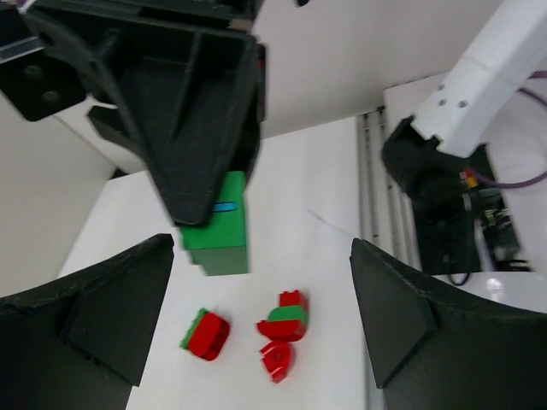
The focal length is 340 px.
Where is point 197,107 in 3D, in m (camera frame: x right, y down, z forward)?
(-0.031, -0.041, 0.136)

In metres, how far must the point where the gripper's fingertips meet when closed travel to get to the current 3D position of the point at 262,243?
0.419

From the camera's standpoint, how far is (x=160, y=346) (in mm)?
533

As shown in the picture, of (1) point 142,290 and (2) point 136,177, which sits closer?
(1) point 142,290

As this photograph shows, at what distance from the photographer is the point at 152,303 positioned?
12.6 centimetres

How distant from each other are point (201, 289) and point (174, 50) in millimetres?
476

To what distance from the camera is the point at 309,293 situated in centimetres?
47.9

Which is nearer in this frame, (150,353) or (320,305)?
(320,305)

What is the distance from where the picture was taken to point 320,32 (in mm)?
581

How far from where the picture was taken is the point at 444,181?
36.3 cm

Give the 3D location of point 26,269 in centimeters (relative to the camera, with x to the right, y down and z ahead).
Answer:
(-52.9, 13.1, 71.0)

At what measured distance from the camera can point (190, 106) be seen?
13.6 cm

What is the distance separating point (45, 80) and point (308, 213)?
16.74 inches

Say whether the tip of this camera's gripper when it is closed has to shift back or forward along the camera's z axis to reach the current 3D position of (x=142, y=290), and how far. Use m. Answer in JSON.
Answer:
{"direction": "back", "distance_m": 0.032}

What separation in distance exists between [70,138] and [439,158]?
33.47 inches

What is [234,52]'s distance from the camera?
0.138m

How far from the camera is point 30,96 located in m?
0.194

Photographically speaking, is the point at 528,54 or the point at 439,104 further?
the point at 439,104

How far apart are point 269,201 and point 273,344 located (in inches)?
10.31

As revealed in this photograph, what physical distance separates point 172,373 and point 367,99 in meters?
0.610

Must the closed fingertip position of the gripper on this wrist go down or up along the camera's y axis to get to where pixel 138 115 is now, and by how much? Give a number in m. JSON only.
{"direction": "up", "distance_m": 0.053}

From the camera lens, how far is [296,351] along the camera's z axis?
0.438 metres

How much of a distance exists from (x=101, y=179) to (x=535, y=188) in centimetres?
94.2

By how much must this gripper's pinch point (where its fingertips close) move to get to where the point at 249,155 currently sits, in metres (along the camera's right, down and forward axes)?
(-0.007, -0.044, 0.028)

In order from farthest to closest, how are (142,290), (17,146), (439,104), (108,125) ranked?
(17,146)
(439,104)
(108,125)
(142,290)

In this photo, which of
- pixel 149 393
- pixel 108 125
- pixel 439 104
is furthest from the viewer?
pixel 149 393

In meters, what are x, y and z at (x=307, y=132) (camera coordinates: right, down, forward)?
(0.069, -0.154, 0.686)
